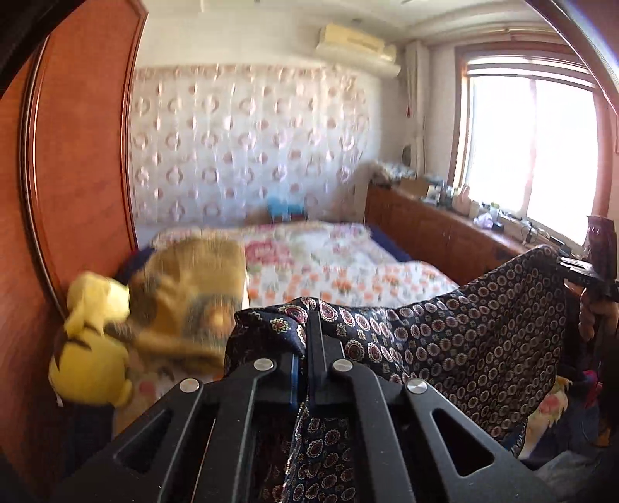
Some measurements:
Question: hey which is further back, the point at (489, 211) or the point at (228, 101)
Tell me briefly.
Answer: The point at (228, 101) is the farther one.

Question: Please compute the straight-line distance between the point at (344, 167) and the point at (353, 116). Tell me briefly.
Answer: About 1.7 feet.

Question: Does the point at (264, 264) lie beyond 8 feet of the camera? True or false?
Answer: False

Question: Depth to the point at (204, 153), please. Tell me briefly.
Answer: The camera is 5.6 feet from the point at (204, 153).

Question: How far is the point at (344, 167) from where the picture was taken? Tell me briefly.
Answer: 6.9 feet or so.

